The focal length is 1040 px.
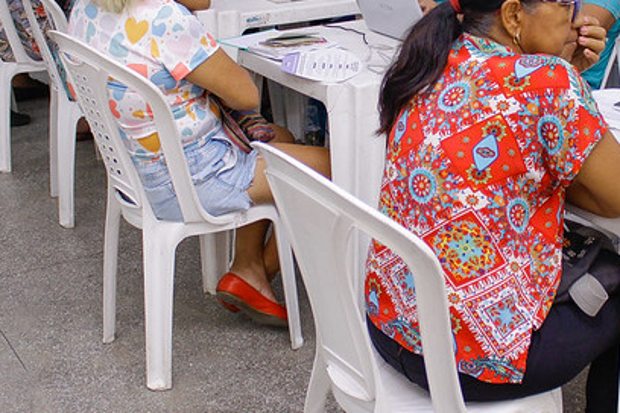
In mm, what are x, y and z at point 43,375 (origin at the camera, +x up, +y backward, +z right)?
(-416, -2639, -654)

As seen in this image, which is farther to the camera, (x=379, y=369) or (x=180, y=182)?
(x=180, y=182)

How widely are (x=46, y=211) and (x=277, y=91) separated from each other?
35.8 inches

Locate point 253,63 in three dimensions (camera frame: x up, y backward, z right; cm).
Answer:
(39, -279, -15)

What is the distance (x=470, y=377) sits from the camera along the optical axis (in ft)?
5.40

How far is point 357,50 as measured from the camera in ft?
9.07

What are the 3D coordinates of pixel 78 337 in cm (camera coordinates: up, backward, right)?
(-35, -282, -61)

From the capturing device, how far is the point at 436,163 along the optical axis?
1589 millimetres

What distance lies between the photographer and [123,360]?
2695 millimetres

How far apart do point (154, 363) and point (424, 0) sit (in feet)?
4.87

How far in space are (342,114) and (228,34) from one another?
0.82 m

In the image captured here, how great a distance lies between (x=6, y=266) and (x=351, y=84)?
4.53 ft

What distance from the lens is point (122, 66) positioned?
2.25 meters

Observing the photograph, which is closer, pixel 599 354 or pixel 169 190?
pixel 599 354

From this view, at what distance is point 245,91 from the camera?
2525 mm

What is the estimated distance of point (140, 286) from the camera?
3092 millimetres

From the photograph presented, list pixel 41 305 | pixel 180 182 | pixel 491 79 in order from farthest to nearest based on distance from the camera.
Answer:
pixel 41 305, pixel 180 182, pixel 491 79

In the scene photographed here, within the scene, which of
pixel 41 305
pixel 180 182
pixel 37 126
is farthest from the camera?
pixel 37 126

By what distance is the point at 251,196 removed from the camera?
8.49 ft

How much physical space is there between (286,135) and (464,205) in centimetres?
140

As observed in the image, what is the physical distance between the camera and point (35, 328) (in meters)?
2.87

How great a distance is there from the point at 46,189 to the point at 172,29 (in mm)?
1638
